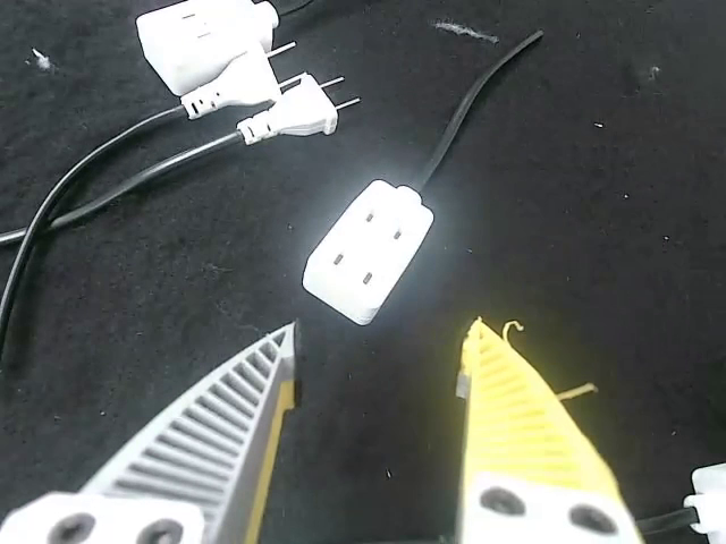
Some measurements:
Query: Give an estimate of the distance between the spot at (168,280) and the spot at (288,118). Measure in cm.
Result: The spot at (168,280) and the spot at (288,118) are 8.0 centimetres apart.
Query: Distance of the spot at (362,232) from the lens in cm?
Result: The scene depth at the spot at (362,232) is 18.1 centimetres.
Query: Distance of the spot at (116,308) from the lens in cm?
Result: The spot at (116,308) is at a depth of 17.9 centimetres.
Query: Need to know how much deeper the spot at (602,103) is than the spot at (288,118). Measure in cm.
Result: In this image, the spot at (602,103) is behind the spot at (288,118) by roughly 4.8 centimetres.
Query: From the camera, how far is the spot at (96,138) in cm?
Result: Seen from the camera, the spot at (96,138) lies at a depth of 20.3 centimetres.
